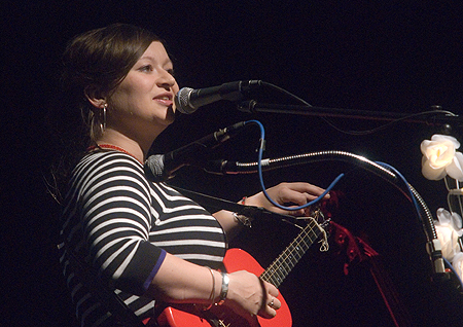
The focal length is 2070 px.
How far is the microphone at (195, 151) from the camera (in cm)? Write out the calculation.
Opposite edges: (144, 164), (245, 125)
Actual span across the line of sight: about 23.4 cm
Span in the image = sqrt((245 - 144)^2 + (164 - 125)^2) = 108 px
Distance from the camera = focal length * actual span / span in the image = 2070 * 23.4 / 108 = 448.5 cm
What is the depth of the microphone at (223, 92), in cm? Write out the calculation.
Opposite edges: (175, 95), (260, 85)
Actual span across the line of sight: about 18.6 cm
Span in the image = sqrt((260 - 175)^2 + (95 - 85)^2) = 86 px
Distance from the camera = focal length * actual span / span in the image = 2070 * 18.6 / 86 = 447.7 cm
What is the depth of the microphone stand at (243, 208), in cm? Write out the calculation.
Opposite edges: (183, 194), (299, 223)
Actual span across the line of sight: about 27.4 cm
Span in the image = sqrt((299 - 183)^2 + (223 - 194)^2) = 120 px
Distance from the camera = focal length * actual span / span in the image = 2070 * 27.4 / 120 = 472.6 cm
